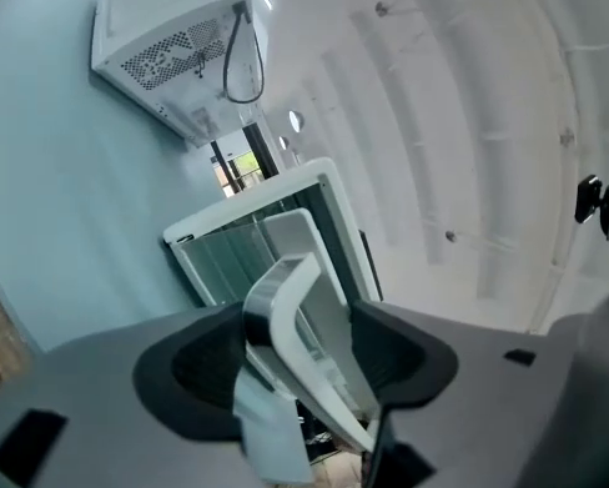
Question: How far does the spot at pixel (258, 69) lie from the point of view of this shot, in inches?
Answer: 10.2 in

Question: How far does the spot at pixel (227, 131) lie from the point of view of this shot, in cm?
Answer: 46.0 cm

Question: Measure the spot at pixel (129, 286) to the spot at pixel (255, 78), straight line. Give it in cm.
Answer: 40.6 cm

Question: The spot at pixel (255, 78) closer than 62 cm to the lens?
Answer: yes

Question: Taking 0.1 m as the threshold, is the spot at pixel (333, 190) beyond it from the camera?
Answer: yes

